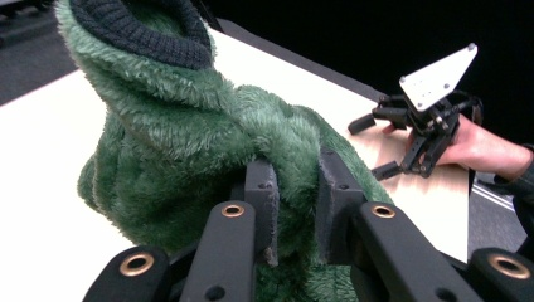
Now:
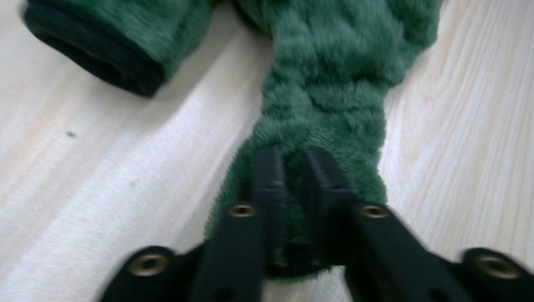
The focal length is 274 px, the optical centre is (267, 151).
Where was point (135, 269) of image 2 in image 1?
on the gripper
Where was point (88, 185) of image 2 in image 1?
out of view
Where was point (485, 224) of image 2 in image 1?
out of view
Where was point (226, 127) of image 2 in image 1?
out of view
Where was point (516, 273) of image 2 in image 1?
on the gripper
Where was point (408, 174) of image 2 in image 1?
out of view
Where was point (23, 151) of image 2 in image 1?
out of view
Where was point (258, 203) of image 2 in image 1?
on the gripper
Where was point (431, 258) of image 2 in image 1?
on the gripper
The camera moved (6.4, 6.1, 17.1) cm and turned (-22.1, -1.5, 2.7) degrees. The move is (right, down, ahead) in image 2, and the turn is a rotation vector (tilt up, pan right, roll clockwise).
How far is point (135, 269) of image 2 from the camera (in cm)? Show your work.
Same point in image 1: it moves with the camera, so can't triangulate
Estimated depth ~ 5.4 cm
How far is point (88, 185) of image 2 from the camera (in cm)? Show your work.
Same point in image 1: out of view, so can't triangulate
Estimated depth ~ 10.9 cm
